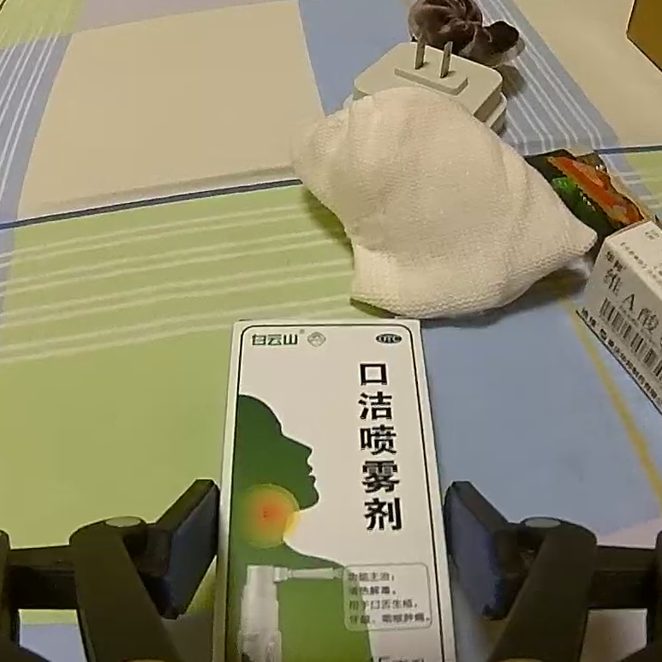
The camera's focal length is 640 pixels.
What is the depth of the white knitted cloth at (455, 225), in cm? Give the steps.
Physical size ≈ 8.3 cm
Opposite edges: (393, 88), (493, 309)
Apparent size = √((493 - 393)² + (309 - 88)²) = 243 px
Distance = focal length × physical size / apparent size = 640 × 8.3 / 243 = 21.9 cm
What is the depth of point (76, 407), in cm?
20.0
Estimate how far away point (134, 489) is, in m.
0.184
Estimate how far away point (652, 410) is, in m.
0.202
